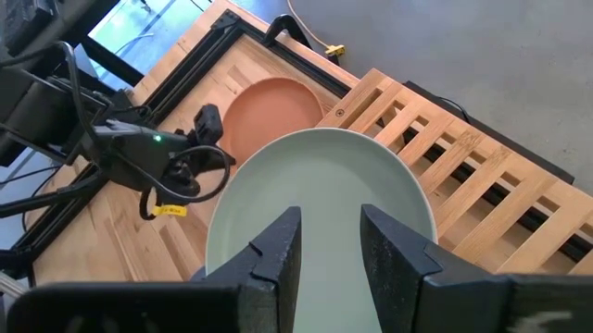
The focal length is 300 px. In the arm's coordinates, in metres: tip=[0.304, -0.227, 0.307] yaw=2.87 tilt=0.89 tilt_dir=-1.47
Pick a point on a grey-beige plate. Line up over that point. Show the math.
Grey-beige plate: pixel (324, 170)
Spot straight below the gripper: (416, 284)
Offset right in the picture ≈ -0.045 m
Offset up in the picture ≈ 0.080 m
Picture right, in the arm's axes = (cos(yaw), sin(yaw)) = (cos(2.87), sin(2.87)) = (-0.963, 0.268)
Picture up, in the arm's axes = (-sin(yaw), cos(yaw)) = (-0.268, -0.963)
Move = offset right · picture right + offset up · picture up = -0.045 · (-0.963, 0.268) + 0.080 · (-0.268, -0.963) = (0.022, -0.089) m
Target = tip + move = (0.304, -0.227) + (0.022, -0.089) = (0.326, -0.316) m
Distance to move = √(0.022² + (-0.089)²) = 0.092 m
Already lined up (within 0.02 m)? 0.092 ≥ 0.02, so no
